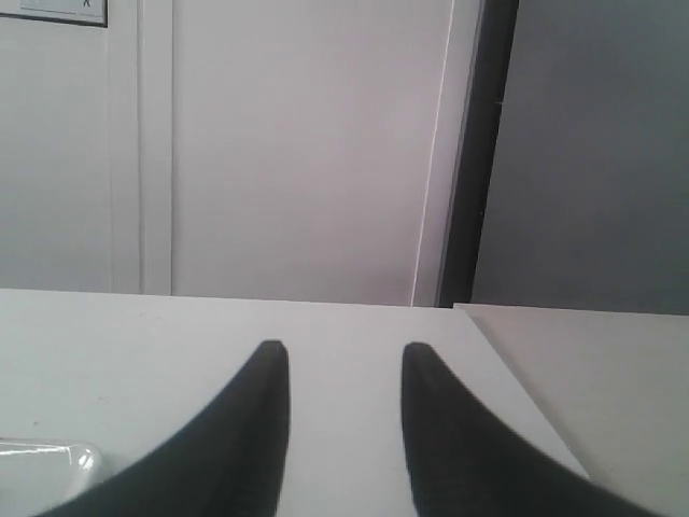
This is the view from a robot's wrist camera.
> For this image, determine the depth of the spot at pixel (427, 242). (in millimeters) Number only.
1127
> Less than 400 mm from the camera: is that where the spot at pixel (343, 401) is? (Y/N)
N
> Is the spot at pixel (45, 453) nearer the camera than the spot at pixel (568, 251), or is it the reverse?
spot at pixel (45, 453)
> Compare the depth of the spot at pixel (408, 257) and the spot at pixel (30, 163). Which is farther?
spot at pixel (408, 257)
> Report the depth value at the spot at pixel (266, 329). (in millimeters) Number only.
680
> How far is the spot at pixel (45, 453) to the spot at pixel (266, 329), in millimeters? Number only.
292
